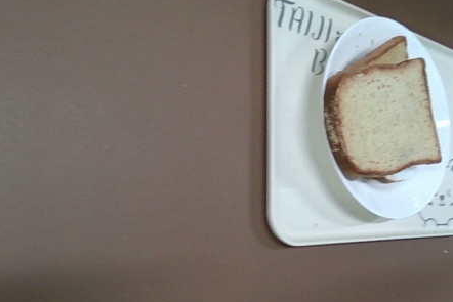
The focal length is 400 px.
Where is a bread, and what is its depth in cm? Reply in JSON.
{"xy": [379, 123], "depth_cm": 39.1}
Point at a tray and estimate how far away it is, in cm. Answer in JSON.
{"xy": [312, 208], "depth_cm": 41.2}
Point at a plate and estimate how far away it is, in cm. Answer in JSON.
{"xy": [402, 198], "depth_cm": 48.9}
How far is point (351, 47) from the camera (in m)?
0.414
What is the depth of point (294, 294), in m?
0.397
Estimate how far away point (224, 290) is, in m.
0.351
